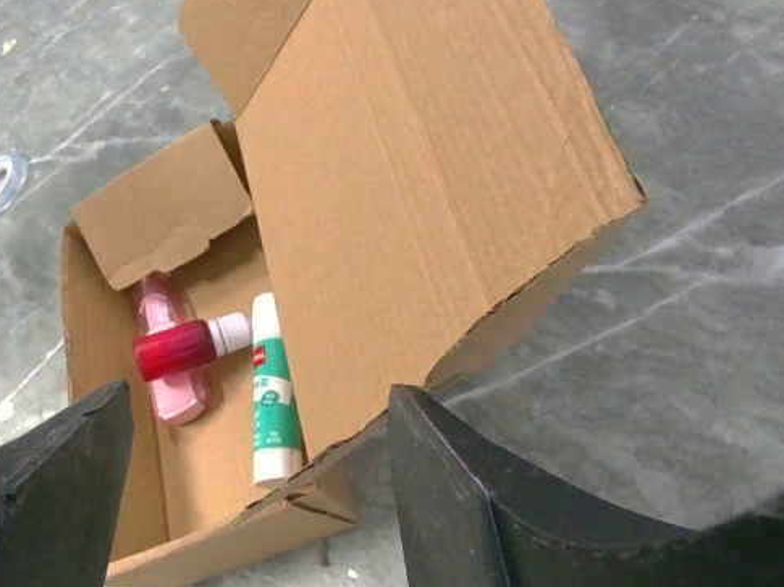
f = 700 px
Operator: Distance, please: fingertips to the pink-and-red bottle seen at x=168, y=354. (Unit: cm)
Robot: 16.7 centimetres
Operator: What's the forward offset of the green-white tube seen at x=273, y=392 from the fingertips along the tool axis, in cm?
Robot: 7.8 centimetres
